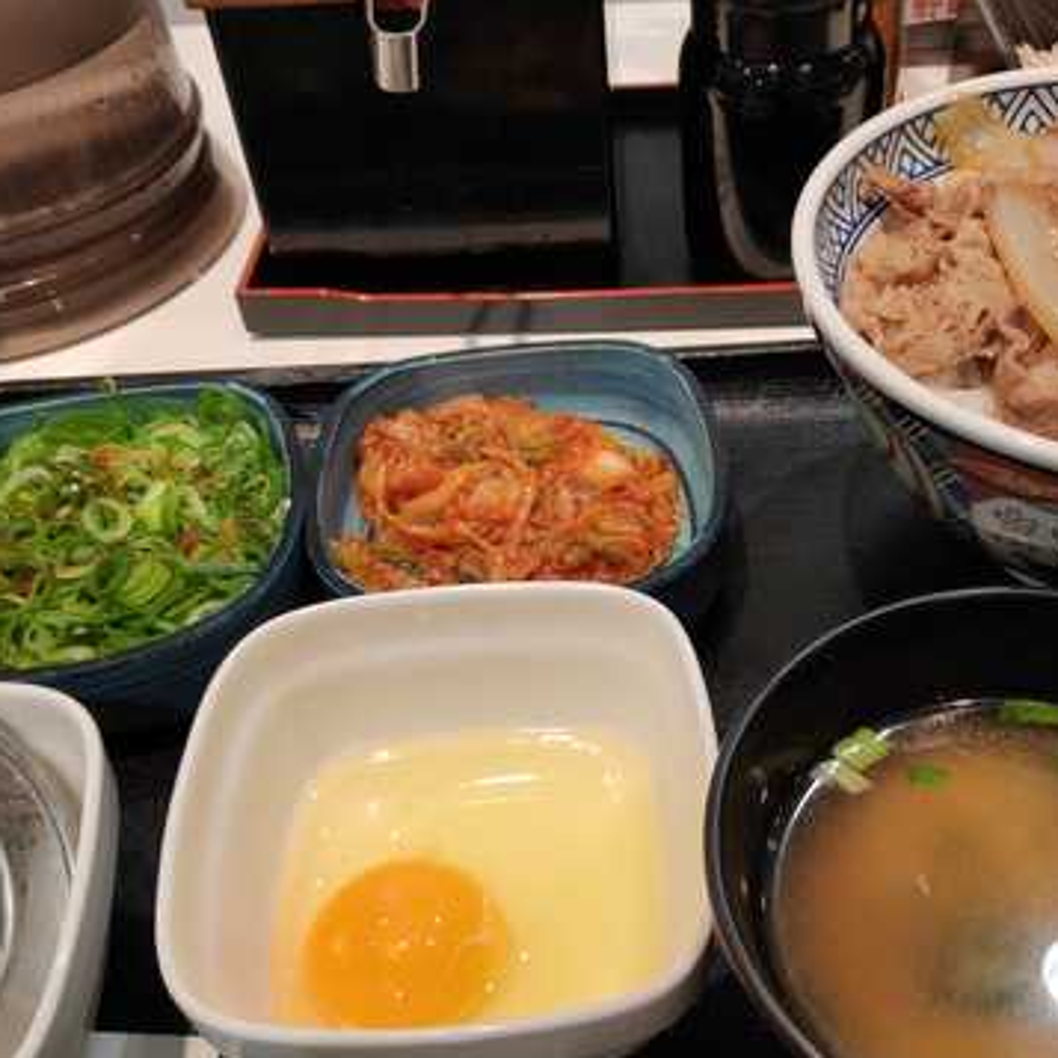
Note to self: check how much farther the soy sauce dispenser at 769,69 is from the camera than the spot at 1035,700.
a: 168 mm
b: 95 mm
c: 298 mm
b
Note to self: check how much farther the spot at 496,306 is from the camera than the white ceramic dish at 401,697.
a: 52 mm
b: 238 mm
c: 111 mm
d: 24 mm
c
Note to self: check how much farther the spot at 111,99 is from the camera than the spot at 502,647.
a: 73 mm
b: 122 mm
b
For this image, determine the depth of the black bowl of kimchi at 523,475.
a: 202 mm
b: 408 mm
b
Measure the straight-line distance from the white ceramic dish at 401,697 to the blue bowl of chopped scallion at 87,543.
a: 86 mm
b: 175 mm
a
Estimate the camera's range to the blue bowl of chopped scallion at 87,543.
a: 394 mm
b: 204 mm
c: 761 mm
a
